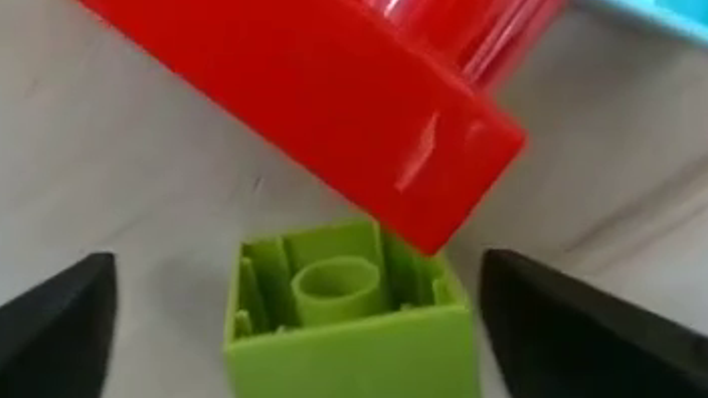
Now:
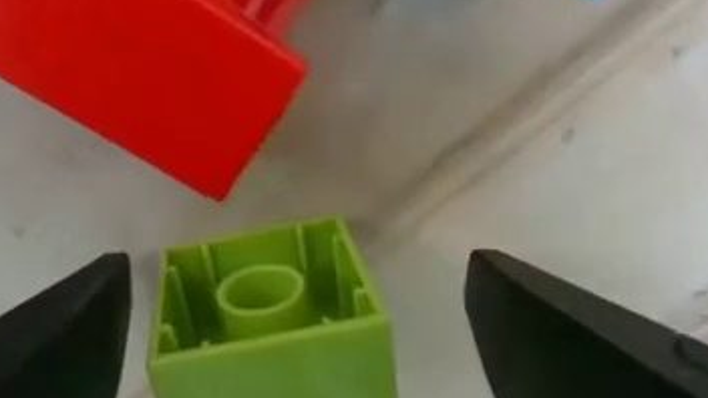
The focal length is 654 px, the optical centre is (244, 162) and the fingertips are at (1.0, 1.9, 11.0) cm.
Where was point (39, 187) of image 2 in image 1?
[206, 216]
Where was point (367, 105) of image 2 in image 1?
[536, 166]
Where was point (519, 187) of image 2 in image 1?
[679, 260]
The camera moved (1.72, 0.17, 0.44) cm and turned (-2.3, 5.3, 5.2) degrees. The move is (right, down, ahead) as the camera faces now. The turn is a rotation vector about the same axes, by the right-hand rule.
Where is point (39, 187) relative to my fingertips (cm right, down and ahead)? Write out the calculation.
Same point in image 1: (206, 216)
Lens distortion: small
Without the rotation = (206, 216) rotated by (2.3, -5.3, -5.2) degrees = (149, 196)
Disparity in x = 149 - 39 = 110 px
Pixels from centre = 149 - 244 = -95 px
Depth = (focal length · move right - pixels from centre · move ahead) / disparity = (654 · 1.72 - (-95) · 0.44) / 110 = (1124.88 - (-41.8)) / 110 = 1166.68 / 110 = 10.6 cm
Right of the camera = (x - centre x) · depth / focal length = (39 - 244) · 10.6 / 654 = -3.3 cm
Down from the camera = (y - centre y) · depth / focal length = (187 - 162) · 10.6 / 654 = 0.4 cm
From the fingertips = (right, down, depth) - fingertips = (-3.3, 0.4, 10.6) - (1.0, 1.9, 11.0) = (-4.3, -1.5, -0.4) cm
Would the fingertips close on that exact spot? maybe
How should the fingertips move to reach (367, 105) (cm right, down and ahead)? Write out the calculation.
Same point in image 1: (536, 166)
Lens distortion: small
Without the rotation = (536, 166) rotated by (2.3, -5.3, -5.2) degrees = (465, 117)
Disparity in x = 465 - 367 = 98 px
Pixels from centre = 465 - 244 = 221 px
Depth = (focal length · move right - pixels from centre · move ahead) / disparity = (654 · 1.72 - 221 · 0.44) / 98 = (1124.88 - 97.24) / 98 = 1027.64 / 98 = 10.5 cm
Right of the camera = (x - centre x) · depth / focal length = (367 - 244) · 10.5 / 654 = 2.0 cm
Down from the camera = (y - centre y) · depth / focal length = (105 - 162) · 10.5 / 654 = -0.9 cm
From the fingertips = (right, down, depth) - fingertips = (2.0, -0.9, 10.5) - (1.0, 1.9, 11.0) = (1.0, -2.8, -0.5) cm
Would the fingertips close on that exact spot? no
